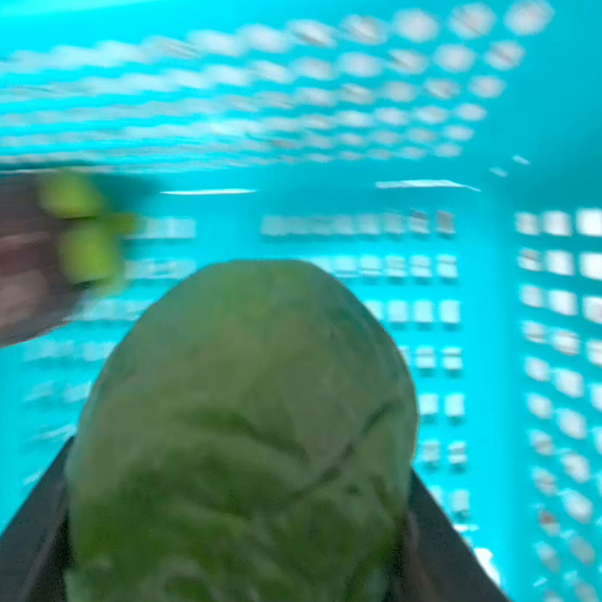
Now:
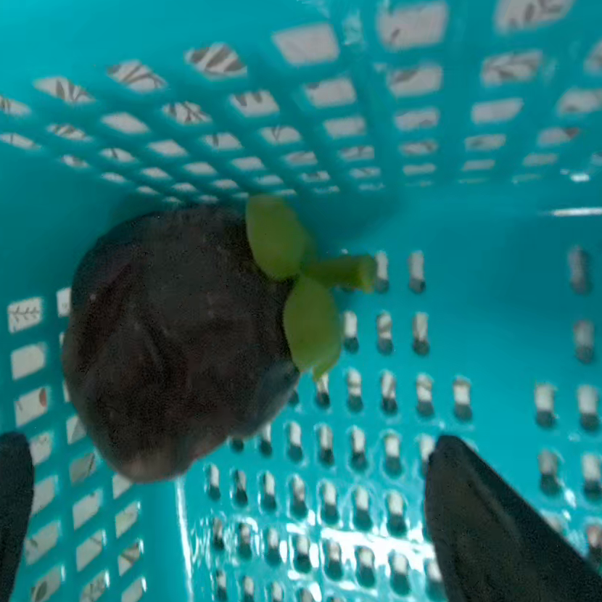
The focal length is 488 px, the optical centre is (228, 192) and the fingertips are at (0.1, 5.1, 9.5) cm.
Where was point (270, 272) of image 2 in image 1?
[60, 212]
